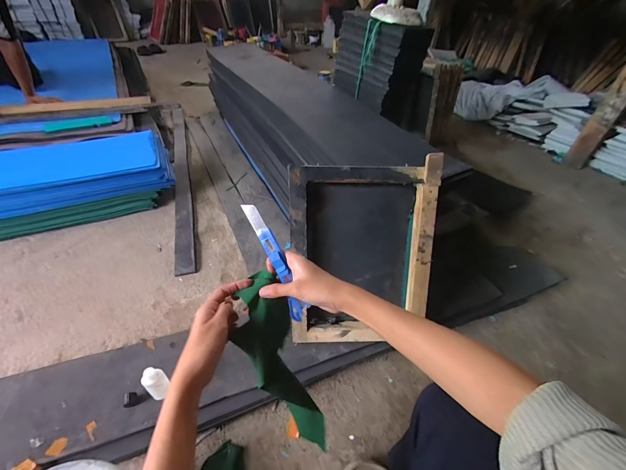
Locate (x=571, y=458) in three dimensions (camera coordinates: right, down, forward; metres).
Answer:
(0.188, 0.162, 0.212)

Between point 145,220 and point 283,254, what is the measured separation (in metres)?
0.93

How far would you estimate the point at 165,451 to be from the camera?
26.3 centimetres

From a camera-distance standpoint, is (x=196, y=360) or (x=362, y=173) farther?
(x=362, y=173)

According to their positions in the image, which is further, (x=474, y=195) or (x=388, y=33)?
(x=474, y=195)

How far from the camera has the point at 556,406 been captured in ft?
0.77

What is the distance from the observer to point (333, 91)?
1.14 meters

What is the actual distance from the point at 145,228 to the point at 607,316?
155.1 centimetres

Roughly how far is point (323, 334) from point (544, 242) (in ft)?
3.35

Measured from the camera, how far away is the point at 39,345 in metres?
0.73

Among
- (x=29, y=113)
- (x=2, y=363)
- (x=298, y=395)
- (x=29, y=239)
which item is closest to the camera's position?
(x=298, y=395)

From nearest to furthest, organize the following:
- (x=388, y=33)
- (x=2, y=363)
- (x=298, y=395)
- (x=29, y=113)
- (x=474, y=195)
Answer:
(x=298, y=395) < (x=2, y=363) < (x=388, y=33) < (x=474, y=195) < (x=29, y=113)

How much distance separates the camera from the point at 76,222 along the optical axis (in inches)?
42.48

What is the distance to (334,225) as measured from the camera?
675 millimetres

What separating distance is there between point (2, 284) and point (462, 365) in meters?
1.19

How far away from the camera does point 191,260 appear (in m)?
0.95

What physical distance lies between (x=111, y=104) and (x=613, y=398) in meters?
2.43

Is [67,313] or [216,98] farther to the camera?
[216,98]

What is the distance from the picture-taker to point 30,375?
62.6cm

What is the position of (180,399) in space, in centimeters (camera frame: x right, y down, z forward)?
(-13.1, 16.4, 29.1)

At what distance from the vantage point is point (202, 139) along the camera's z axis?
5.283ft

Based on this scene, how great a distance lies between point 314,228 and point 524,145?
6.037 ft

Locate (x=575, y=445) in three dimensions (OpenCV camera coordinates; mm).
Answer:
(193, 155, 215)
